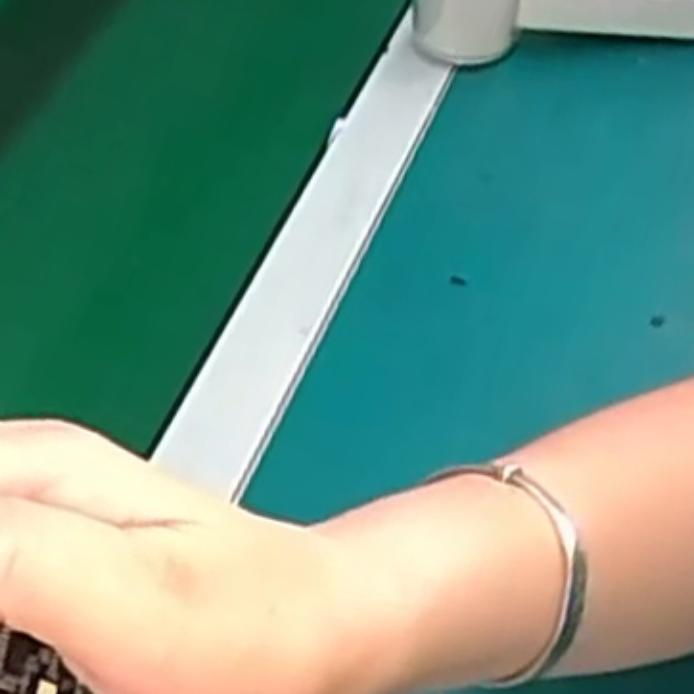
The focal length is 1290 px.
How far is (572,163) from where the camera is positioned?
61.5cm

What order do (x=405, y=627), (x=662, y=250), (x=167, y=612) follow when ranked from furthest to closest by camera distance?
1. (x=662, y=250)
2. (x=405, y=627)
3. (x=167, y=612)

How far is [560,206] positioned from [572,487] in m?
0.277

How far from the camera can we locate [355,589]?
26.7 cm

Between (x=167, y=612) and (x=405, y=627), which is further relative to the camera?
(x=405, y=627)

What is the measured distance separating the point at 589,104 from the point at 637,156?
43 mm

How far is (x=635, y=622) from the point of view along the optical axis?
362mm

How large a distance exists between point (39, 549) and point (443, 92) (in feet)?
1.558

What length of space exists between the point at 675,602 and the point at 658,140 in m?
0.319

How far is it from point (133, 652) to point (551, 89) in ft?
1.588

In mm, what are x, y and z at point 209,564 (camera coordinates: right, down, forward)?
(-25, 39, 235)

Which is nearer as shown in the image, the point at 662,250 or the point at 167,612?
the point at 167,612

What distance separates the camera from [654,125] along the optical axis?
63.4cm

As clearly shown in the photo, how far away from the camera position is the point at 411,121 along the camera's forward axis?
655 millimetres

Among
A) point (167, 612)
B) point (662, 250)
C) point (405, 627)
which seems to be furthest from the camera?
point (662, 250)

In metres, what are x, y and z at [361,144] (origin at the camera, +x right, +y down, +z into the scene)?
(0.008, -0.103, 0.651)

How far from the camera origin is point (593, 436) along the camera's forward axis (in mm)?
369

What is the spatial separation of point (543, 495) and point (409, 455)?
0.698 feet

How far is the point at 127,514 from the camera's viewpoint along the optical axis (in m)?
0.237

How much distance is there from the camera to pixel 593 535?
0.340 m

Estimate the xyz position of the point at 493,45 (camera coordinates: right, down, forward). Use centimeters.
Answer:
(7.5, -15.5, 65.5)

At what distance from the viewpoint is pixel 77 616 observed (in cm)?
22.1
